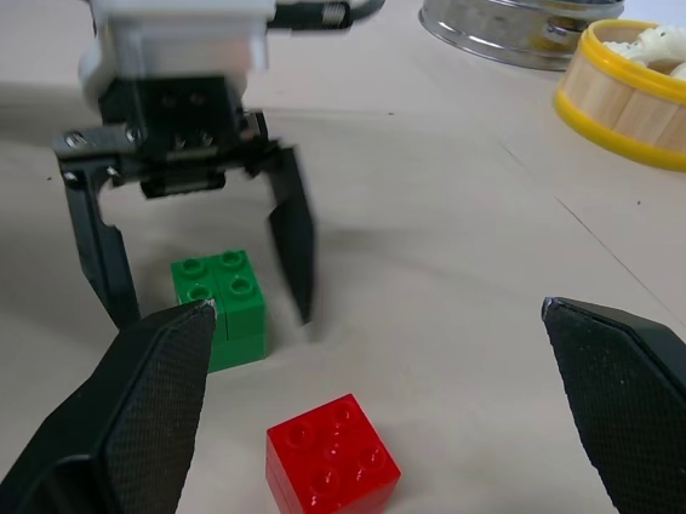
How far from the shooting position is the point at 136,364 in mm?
68

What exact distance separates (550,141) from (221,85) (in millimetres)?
319

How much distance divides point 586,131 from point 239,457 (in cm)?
39.1

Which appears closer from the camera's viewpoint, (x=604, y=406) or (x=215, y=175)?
(x=604, y=406)

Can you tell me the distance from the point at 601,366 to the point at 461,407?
11.9 cm

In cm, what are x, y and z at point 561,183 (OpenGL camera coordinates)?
(15.7, 5.3, -34.6)

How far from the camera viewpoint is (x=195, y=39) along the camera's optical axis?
0.420ft

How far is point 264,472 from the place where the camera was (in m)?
0.164

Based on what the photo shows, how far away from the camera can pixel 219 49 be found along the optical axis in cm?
13.4

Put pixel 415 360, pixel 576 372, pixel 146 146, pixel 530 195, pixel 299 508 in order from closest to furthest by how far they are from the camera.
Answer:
1. pixel 576 372
2. pixel 299 508
3. pixel 146 146
4. pixel 415 360
5. pixel 530 195

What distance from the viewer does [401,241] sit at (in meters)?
0.266

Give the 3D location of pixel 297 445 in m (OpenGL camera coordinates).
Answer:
(-0.013, -0.054, -0.136)

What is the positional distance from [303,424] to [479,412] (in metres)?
0.084

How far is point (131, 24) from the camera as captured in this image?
118 mm

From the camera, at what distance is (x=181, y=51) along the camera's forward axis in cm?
13.0

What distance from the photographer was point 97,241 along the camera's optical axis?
16.7 cm

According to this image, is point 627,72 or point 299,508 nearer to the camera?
point 299,508

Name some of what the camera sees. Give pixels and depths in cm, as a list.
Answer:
- red cube (333, 469): 13.2 cm
